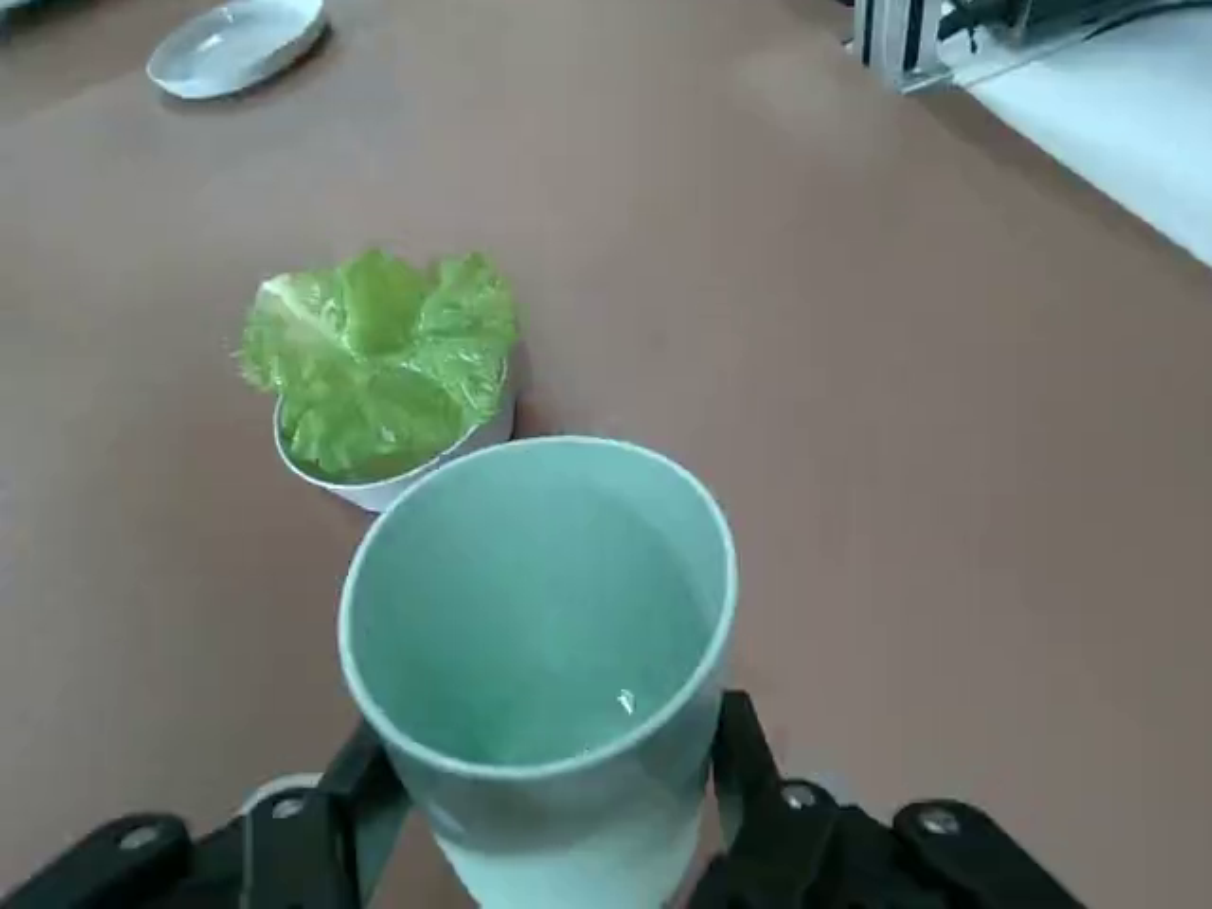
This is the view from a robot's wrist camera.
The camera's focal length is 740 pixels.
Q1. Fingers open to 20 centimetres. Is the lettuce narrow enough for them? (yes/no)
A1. yes

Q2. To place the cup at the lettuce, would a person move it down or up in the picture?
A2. up

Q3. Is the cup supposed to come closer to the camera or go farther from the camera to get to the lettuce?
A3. farther

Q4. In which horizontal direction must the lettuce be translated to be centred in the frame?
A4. right

